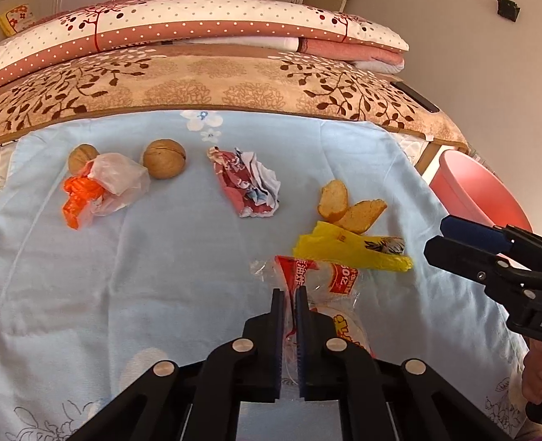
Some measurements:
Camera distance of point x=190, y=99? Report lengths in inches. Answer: 14 in
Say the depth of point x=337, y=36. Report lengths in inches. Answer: 21 in
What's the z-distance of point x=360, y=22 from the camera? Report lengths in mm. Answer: 524 mm
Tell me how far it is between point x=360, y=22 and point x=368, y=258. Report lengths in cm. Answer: 70 cm
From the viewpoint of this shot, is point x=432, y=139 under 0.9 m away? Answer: Yep
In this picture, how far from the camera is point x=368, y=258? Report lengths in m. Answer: 0.17 m
